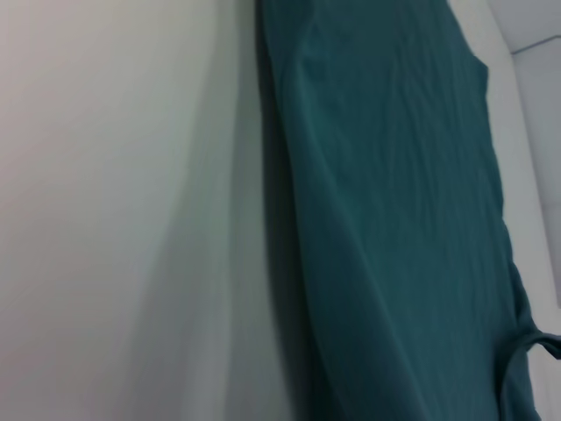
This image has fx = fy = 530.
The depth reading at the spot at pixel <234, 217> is 225 millimetres.
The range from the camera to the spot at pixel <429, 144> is 487 millimetres.
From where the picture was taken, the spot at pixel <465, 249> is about 499 millimetres away.
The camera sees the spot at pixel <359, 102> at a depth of 371 millimetres.
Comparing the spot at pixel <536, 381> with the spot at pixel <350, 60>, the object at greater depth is the spot at pixel <536, 381>.
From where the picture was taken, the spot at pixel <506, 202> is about 726 millimetres away.
